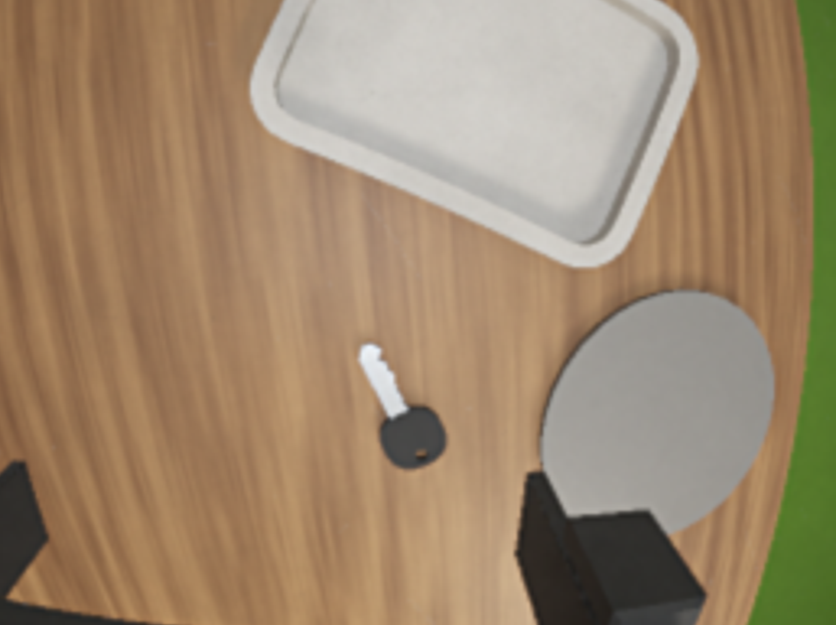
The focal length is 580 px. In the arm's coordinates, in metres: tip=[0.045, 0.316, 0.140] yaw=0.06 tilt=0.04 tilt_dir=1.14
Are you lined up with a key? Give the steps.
Key: at (404, 421)
Where the gripper would land: (302, 371)
Offset right in the picture ≈ 0.033 m
Offset up in the picture ≈ -0.016 m
Picture right, in the arm's axes = (cos(yaw), sin(yaw)) = (cos(0.06), sin(0.06)) = (0.998, 0.060)
Picture up, in the arm's axes = (-sin(yaw), cos(yaw)) = (-0.060, 0.998)
Move = offset right × picture right + offset up × picture up = 0.033 × (0.998, 0.060) + (-0.016) × (-0.060, 0.998) = (0.034, -0.014) m
New position = tip + move = (0.045, 0.316) + (0.034, -0.014) = (0.079, 0.302) m
Distance to move = √(0.034² + (-0.014)²) = 0.037 m
Lined up (within 0.02 m)? 0.037 ≥ 0.02, so no
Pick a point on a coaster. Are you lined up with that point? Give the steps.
Coaster: at (658, 408)
Where the gripper would land: (302, 371)
Offset right in the picture ≈ 0.127 m
Offset up in the picture ≈ -0.015 m
Picture right, in the arm's axes = (cos(yaw), sin(yaw)) = (cos(0.06), sin(0.06)) = (0.998, 0.060)
Picture up, in the arm's axes = (-sin(yaw), cos(yaw)) = (-0.060, 0.998)
Move = offset right × picture right + offset up × picture up = 0.127 × (0.998, 0.060) + (-0.015) × (-0.060, 0.998) = (0.128, -0.007) m
New position = tip + move = (0.045, 0.316) + (0.128, -0.007) = (0.173, 0.309) m
Distance to move = √(0.128² + (-0.007)²) = 0.128 m
Lined up (within 0.02 m)? 0.128 ≥ 0.02, so no
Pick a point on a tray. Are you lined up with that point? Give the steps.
Tray: at (476, 69)
Where the gripper would land: (302, 371)
Offset right in the picture ≈ 0.055 m
Offset up in the picture ≈ 0.097 m
Picture right, in the arm's axes = (cos(yaw), sin(yaw)) = (cos(0.06), sin(0.06)) = (0.998, 0.060)
Picture up, in the arm's axes = (-sin(yaw), cos(yaw)) = (-0.060, 0.998)
Move = offset right × picture right + offset up × picture up = 0.055 × (0.998, 0.060) + 0.097 × (-0.060, 0.998) = (0.049, 0.100) m
New position = tip + move = (0.045, 0.316) + (0.049, 0.100) = (0.094, 0.416) m
Distance to move = √(0.049² + 0.100²) = 0.111 m
Lined up (within 0.02 m)? 0.111 ≥ 0.02, so no
